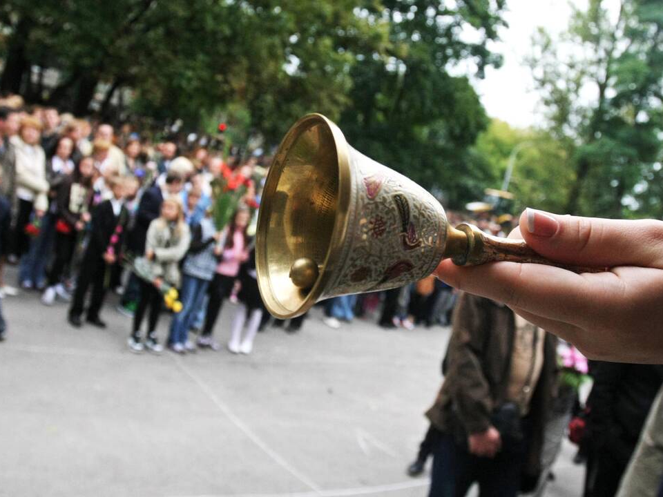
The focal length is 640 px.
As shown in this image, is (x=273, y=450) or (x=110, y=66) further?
(x=110, y=66)

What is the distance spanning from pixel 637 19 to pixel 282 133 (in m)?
13.0

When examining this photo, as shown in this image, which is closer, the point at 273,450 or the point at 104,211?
the point at 273,450

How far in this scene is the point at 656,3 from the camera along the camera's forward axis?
21.4 metres

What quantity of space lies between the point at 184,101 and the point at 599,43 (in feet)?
49.9

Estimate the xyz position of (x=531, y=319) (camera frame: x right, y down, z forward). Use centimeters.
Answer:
(48, 17, 155)

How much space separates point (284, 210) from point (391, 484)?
4.74 m

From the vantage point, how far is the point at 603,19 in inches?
908

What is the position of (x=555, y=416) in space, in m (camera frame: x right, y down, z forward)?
(1.66, 1.25, 4.75)

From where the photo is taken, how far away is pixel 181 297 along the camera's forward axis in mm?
7745

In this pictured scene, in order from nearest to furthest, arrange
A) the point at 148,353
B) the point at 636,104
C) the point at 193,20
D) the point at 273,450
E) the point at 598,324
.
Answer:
the point at 598,324
the point at 273,450
the point at 148,353
the point at 193,20
the point at 636,104

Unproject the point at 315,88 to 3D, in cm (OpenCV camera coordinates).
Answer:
(-47, -481, 1927)

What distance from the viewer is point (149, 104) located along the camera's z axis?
26.4m

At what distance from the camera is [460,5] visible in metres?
22.2

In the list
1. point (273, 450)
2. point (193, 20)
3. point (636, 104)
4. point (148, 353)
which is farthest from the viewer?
point (636, 104)

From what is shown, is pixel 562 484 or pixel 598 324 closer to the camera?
pixel 598 324

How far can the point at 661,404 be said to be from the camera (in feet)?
10.6

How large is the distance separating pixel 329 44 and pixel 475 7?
20.7 ft

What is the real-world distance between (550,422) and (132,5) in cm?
1554

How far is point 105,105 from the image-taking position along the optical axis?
73.4 ft

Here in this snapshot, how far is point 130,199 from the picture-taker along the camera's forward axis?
8.13 meters

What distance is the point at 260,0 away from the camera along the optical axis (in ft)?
54.4

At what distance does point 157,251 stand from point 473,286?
6249 millimetres
